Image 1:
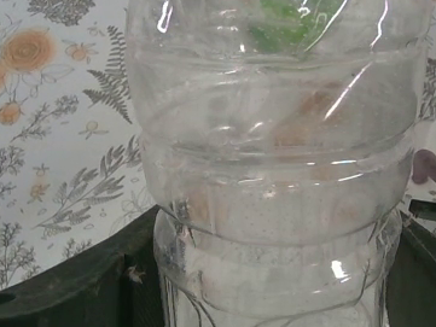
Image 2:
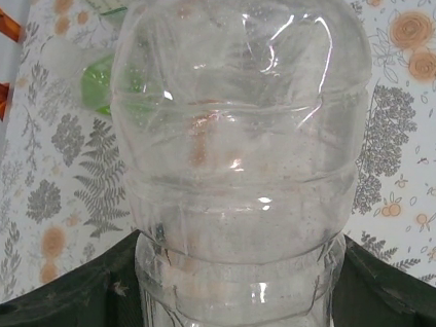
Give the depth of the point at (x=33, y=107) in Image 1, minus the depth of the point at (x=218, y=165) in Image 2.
0.286 metres.

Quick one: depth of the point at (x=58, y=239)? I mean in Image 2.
0.525 metres.

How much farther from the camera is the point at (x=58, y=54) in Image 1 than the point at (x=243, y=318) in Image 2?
0.305 metres.

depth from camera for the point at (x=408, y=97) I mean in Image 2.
0.379 metres.

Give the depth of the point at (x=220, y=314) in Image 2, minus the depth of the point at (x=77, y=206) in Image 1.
-0.264 metres.

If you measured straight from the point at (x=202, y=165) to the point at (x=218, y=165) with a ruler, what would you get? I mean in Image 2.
0.004 metres.

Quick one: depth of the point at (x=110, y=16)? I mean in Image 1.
0.426 metres.

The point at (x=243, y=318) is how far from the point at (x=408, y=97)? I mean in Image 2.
0.339 metres.

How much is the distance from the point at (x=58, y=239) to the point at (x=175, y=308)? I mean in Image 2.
0.462 metres.

